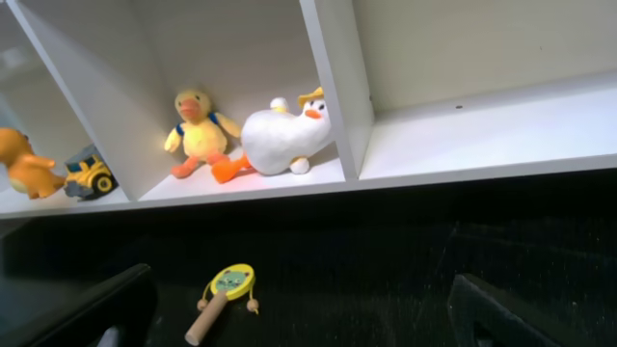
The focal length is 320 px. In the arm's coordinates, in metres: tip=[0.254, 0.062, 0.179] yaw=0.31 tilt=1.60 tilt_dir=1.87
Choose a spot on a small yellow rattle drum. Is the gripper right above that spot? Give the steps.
Small yellow rattle drum: at (232, 283)
Spot straight below the gripper: below the image
Offset right in the image ≈ -0.132 m
Offset up in the image ≈ 0.178 m
Image right, in the arm's axes = (cos(yaw), sin(yaw)) = (cos(0.31), sin(0.31)) = (0.952, 0.305)
Image up, in the arm's axes = (-sin(yaw), cos(yaw)) = (-0.305, 0.952)
Move = offset right · image right + offset up · image up = -0.132 · (0.952, 0.305) + 0.178 · (-0.305, 0.952) = (-0.180, 0.129) m
Target = tip + move = (0.254, 0.062) + (-0.180, 0.129) = (0.074, 0.191) m
Length of the move = √((-0.180)² + 0.129²) = 0.221 m
Lined up (within 0.02 m)? 0.221 ≥ 0.02, so no
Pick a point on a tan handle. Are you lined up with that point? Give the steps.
Tan handle: at (210, 312)
Spot straight below the gripper: below the image
Offset right in the image ≈ -0.147 m
Offset up in the image ≈ 0.142 m
Image right, in the arm's axes = (cos(yaw), sin(yaw)) = (cos(0.31), sin(0.31)) = (0.952, 0.305)
Image up, in the arm's axes = (-sin(yaw), cos(yaw)) = (-0.305, 0.952)
Move = offset right · image right + offset up · image up = -0.147 · (0.952, 0.305) + 0.142 · (-0.305, 0.952) = (-0.183, 0.090) m
Target = tip + move = (0.254, 0.062) + (-0.183, 0.090) = (0.071, 0.152) m
Length of the move = √((-0.183)² + 0.090²) = 0.204 m
Lined up (within 0.02 m)? 0.204 ≥ 0.02, so no
